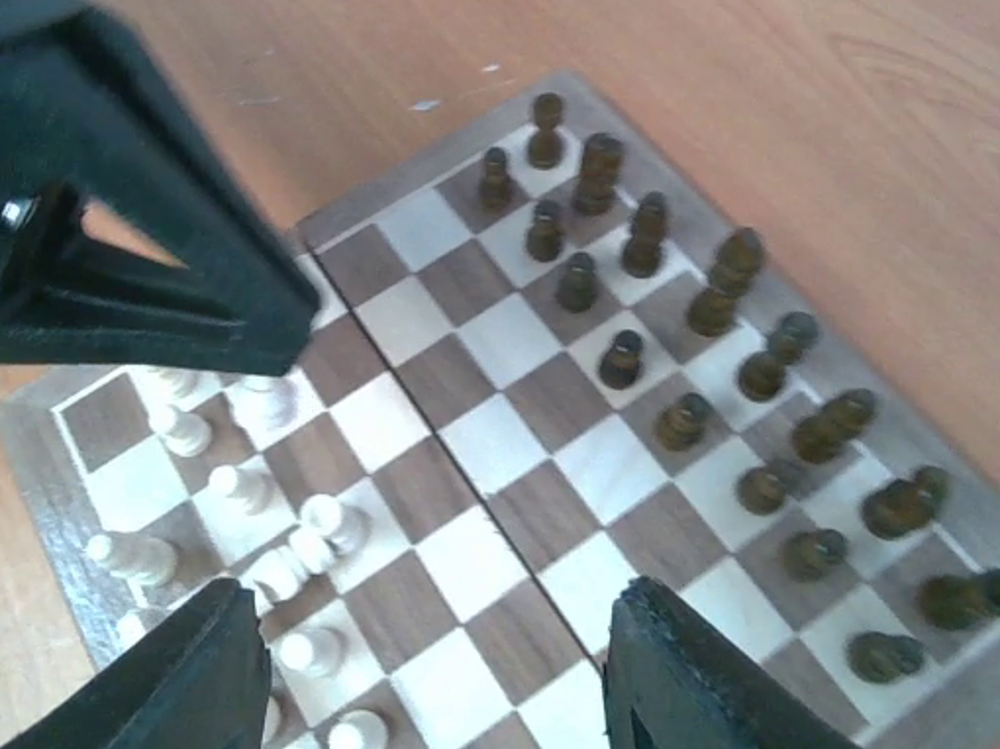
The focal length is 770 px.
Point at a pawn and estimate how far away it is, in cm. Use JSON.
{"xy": [900, 506], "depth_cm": 23.0}
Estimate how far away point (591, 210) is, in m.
0.311
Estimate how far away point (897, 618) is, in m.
0.243
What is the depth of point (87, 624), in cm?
27.0
